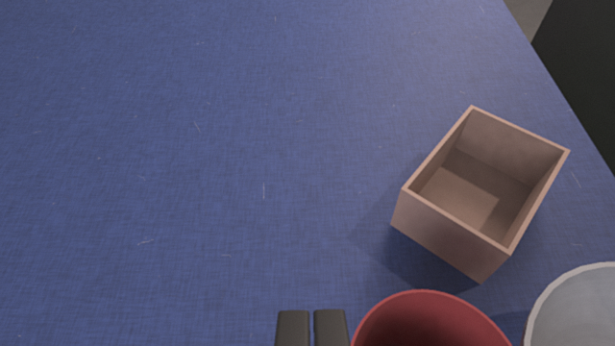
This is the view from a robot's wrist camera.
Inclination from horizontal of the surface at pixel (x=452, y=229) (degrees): 90
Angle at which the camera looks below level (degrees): 54
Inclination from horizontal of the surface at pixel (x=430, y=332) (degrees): 85
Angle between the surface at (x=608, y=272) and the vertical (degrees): 12
